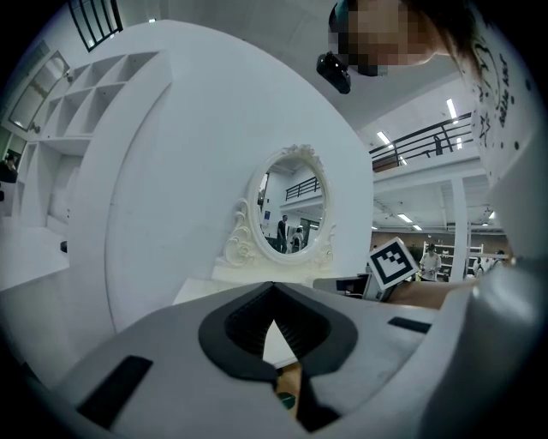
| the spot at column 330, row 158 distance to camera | 85.1 cm |
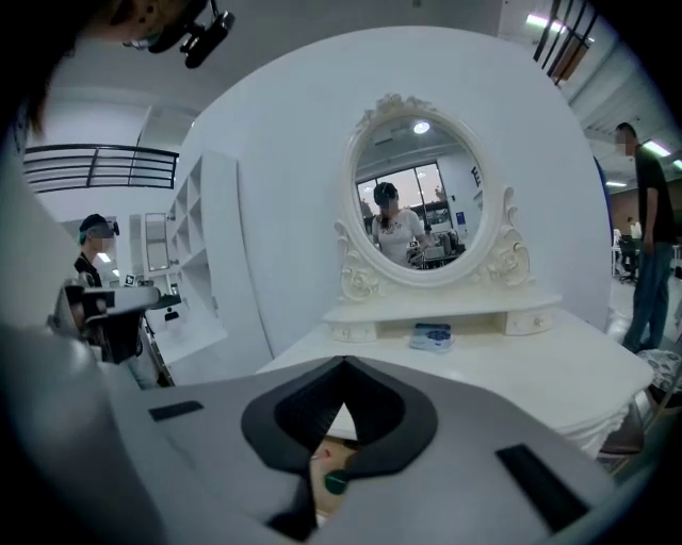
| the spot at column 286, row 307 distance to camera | 84.5 cm |
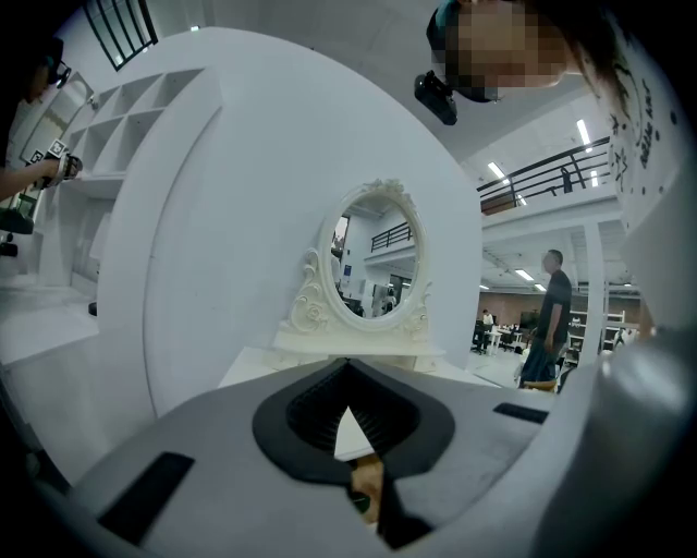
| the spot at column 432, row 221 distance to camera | 84.0 cm |
